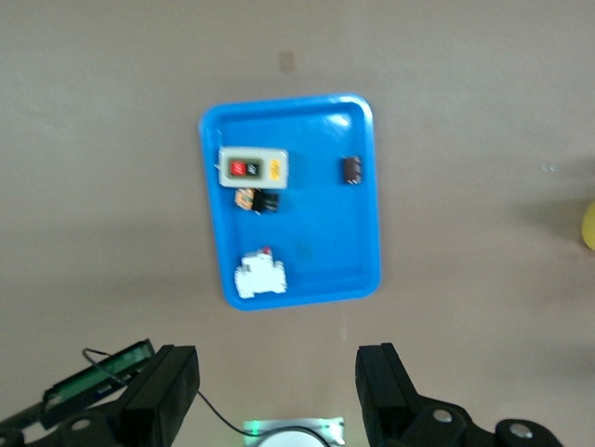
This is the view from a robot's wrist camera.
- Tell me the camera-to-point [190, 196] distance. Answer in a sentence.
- It's about 590 mm away.
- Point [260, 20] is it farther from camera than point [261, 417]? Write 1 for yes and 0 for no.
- 0
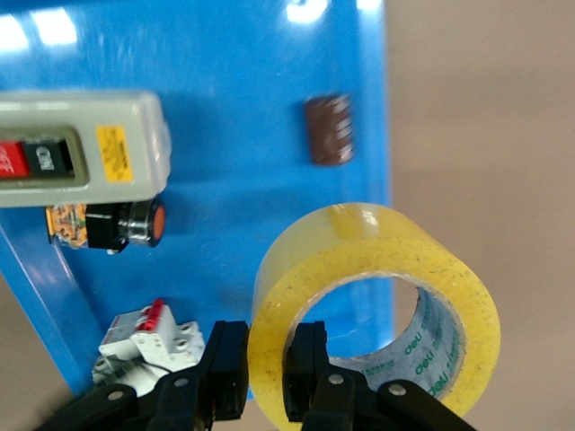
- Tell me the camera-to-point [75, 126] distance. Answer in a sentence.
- It's about 176 mm away.
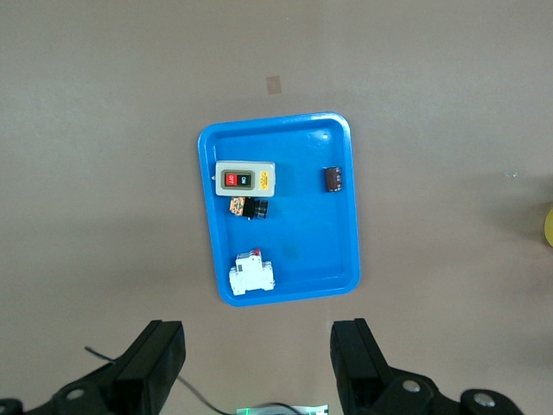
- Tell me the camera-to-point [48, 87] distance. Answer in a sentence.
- It's about 568 mm away.
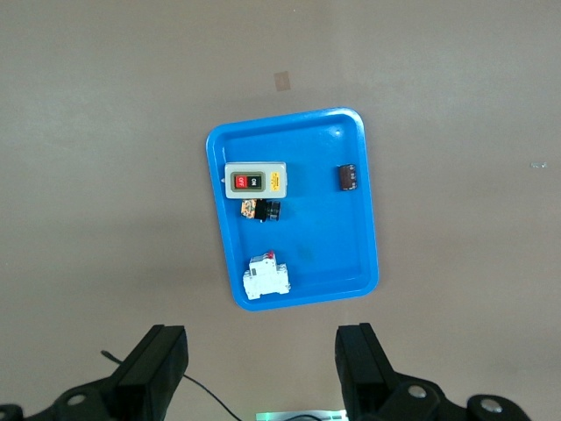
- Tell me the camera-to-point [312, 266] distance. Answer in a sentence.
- It's about 633 mm away.
